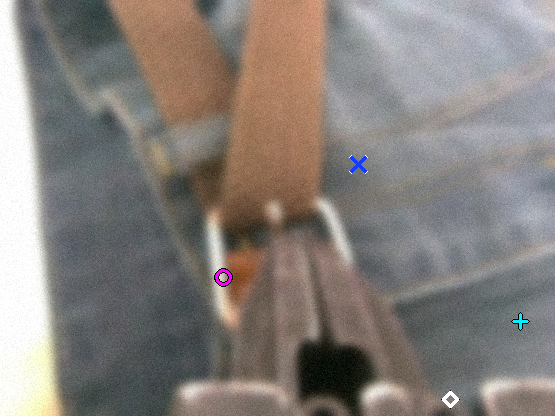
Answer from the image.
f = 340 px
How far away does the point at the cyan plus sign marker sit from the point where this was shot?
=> 102 mm
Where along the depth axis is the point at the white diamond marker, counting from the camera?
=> 89 mm
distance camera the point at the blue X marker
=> 122 mm
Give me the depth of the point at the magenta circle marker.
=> 93 mm
